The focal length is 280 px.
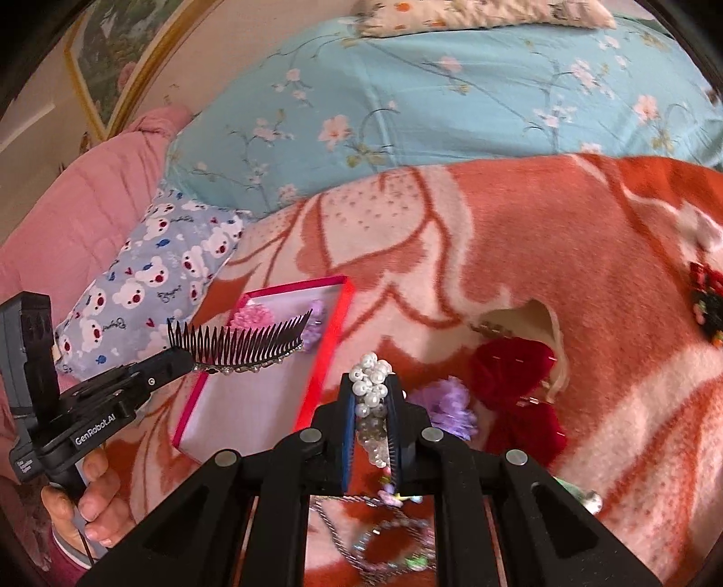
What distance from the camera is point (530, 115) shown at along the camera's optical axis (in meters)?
0.300

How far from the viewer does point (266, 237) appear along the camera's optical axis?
554mm

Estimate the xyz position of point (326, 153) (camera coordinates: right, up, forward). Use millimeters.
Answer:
(-75, 287, 450)

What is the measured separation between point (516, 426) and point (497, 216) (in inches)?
11.17

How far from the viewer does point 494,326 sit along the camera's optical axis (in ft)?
0.811

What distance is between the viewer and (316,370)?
0.929 ft

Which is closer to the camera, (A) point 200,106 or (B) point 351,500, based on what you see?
(B) point 351,500

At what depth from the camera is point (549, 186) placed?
311mm

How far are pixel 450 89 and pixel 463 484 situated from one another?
472 millimetres

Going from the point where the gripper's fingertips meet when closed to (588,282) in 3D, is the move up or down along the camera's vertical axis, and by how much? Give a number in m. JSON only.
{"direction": "up", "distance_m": 0.064}

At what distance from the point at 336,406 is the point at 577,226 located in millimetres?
352

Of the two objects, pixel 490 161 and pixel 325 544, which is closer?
pixel 325 544

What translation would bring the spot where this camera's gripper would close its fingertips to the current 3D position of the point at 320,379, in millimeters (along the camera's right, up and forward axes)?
(-52, -40, 162)

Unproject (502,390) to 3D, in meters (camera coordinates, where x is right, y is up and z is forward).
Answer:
(0.110, -0.066, 0.200)

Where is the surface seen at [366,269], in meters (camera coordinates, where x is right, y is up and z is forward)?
(-0.001, 0.057, 0.397)

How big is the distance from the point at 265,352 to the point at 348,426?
6.39 inches

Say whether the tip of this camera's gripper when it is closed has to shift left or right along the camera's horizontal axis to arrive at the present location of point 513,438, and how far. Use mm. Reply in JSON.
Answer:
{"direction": "right", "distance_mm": 108}

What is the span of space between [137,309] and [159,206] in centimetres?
29.2

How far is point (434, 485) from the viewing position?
6.2 cm

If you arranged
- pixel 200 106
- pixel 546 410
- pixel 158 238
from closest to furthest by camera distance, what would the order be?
pixel 546 410, pixel 158 238, pixel 200 106

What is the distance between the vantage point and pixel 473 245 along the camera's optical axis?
0.343 m

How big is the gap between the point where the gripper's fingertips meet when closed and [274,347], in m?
0.130

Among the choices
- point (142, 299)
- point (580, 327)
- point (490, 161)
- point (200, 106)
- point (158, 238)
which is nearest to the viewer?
point (580, 327)

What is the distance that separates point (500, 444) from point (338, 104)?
507 millimetres

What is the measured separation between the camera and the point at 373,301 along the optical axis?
361 millimetres

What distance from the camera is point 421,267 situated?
1.189ft
